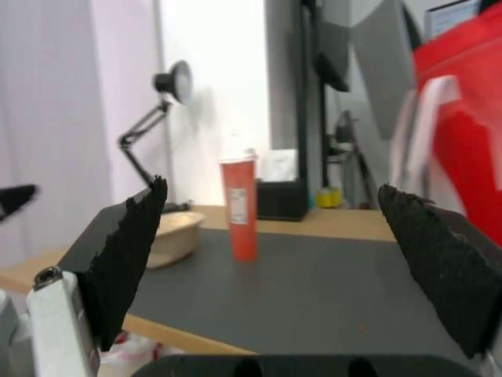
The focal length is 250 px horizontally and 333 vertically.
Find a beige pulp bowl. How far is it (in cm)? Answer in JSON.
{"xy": [177, 237], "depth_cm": 57.4}
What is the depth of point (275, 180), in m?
0.902
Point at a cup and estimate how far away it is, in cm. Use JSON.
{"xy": [238, 169], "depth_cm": 54.0}
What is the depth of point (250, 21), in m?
0.985
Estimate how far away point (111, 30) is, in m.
1.255
